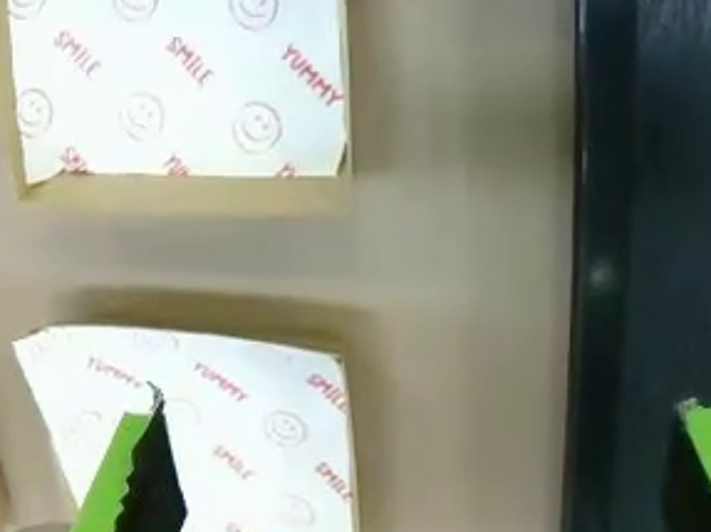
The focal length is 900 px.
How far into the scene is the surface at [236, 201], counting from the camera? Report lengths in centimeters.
32.8 cm or so.

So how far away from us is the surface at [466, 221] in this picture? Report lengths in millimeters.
Approximately 310 mm.

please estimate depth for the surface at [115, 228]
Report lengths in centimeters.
Depth: 35.0 cm.

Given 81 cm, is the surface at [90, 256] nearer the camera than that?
yes

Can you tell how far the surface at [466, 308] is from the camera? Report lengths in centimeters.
The surface at [466, 308] sits about 32.4 cm away.

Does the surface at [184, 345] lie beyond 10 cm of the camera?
yes

